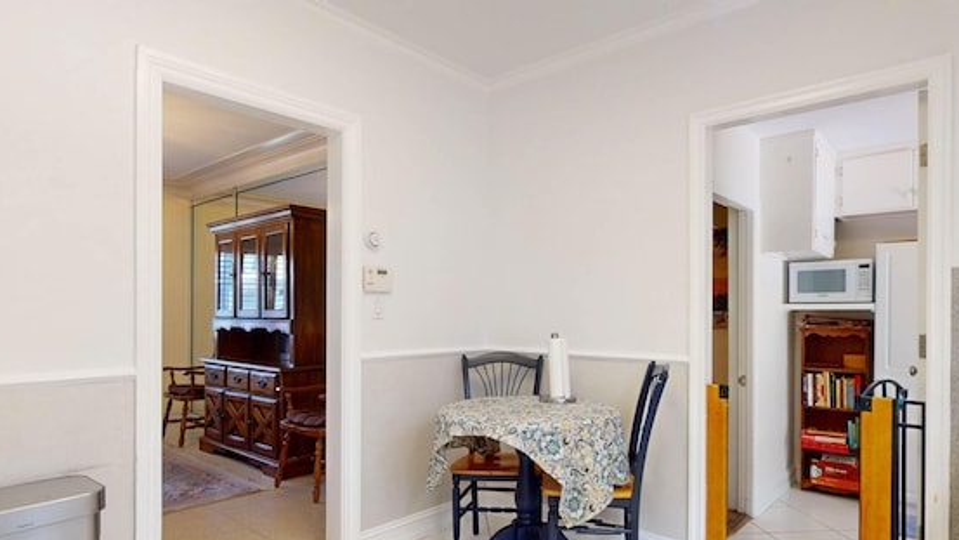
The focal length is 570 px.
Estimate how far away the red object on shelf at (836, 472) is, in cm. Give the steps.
Edges: (808, 474), (859, 474)
True span ≈ 36.2 cm
Span in pixels = 859 − 808 = 51 px
Distance from the camera = focal length × true span ÷ span in pixels = 570 × 36.2 ÷ 51 = 404.6 cm
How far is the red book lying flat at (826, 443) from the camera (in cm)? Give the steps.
Edges: (800, 440), (849, 446)
True span ≈ 35.8 cm
Span in pixels = √((849 − 800)² + (446 − 440)²) = 49 px
Distance from the camera = focal length × true span ÷ span in pixels = 570 × 35.8 ÷ 49 = 416.4 cm
